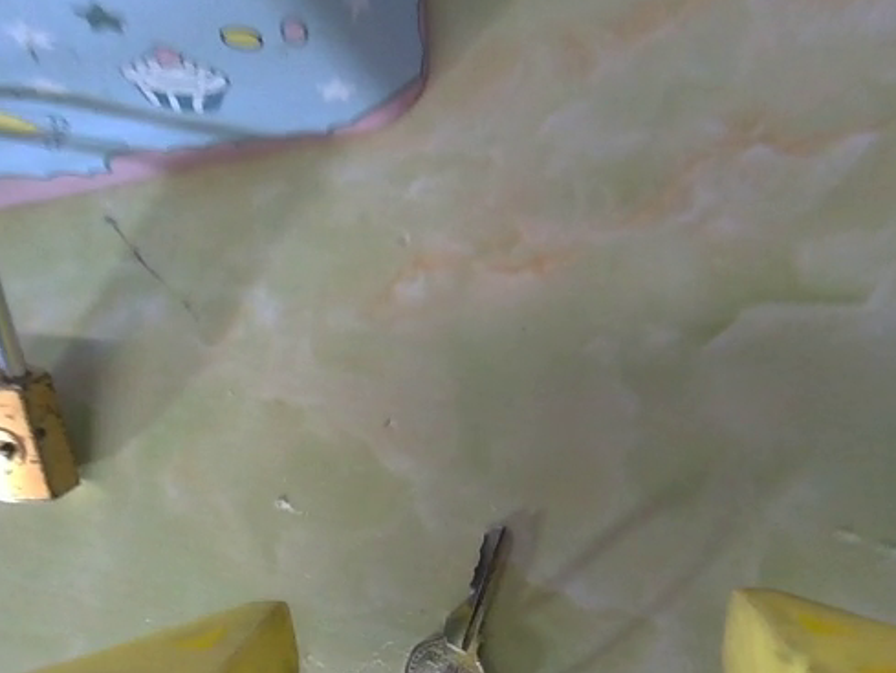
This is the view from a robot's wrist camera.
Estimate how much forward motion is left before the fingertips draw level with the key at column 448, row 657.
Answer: 0.020 meters or so.
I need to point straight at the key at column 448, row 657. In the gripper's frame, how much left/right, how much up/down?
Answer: Shift 0.010 meters left and 0.027 meters down.
